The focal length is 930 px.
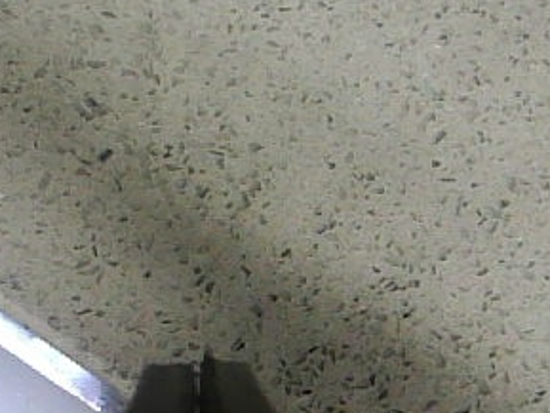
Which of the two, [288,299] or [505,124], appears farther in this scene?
[505,124]

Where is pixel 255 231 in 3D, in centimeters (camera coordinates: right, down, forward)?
(-0.4, 0.6, 21.3)

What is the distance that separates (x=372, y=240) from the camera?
0.218 metres

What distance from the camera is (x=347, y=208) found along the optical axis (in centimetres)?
22.0

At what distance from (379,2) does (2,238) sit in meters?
0.115

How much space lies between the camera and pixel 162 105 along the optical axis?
0.730 feet

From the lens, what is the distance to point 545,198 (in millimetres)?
232

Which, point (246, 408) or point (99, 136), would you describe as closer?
point (246, 408)

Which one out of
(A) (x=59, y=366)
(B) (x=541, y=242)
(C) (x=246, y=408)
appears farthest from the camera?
(B) (x=541, y=242)

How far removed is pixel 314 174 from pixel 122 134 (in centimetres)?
4.6

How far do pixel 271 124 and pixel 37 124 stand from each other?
5.6 cm

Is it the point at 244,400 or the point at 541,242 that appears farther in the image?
the point at 541,242

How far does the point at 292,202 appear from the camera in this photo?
0.218 m

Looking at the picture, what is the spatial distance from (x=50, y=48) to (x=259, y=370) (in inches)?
3.63

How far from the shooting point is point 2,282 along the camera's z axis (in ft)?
0.648

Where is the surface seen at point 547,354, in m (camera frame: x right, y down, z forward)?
(0.060, 0.033, 0.215)

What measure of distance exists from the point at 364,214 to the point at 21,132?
8.2cm

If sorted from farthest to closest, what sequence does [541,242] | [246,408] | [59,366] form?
[541,242] → [59,366] → [246,408]

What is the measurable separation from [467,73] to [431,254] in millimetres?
52

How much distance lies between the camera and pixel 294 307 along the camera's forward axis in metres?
0.208

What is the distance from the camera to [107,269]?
0.203m

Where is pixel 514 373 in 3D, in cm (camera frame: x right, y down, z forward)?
(5.2, 3.7, 21.2)

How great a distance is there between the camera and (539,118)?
24.1 cm
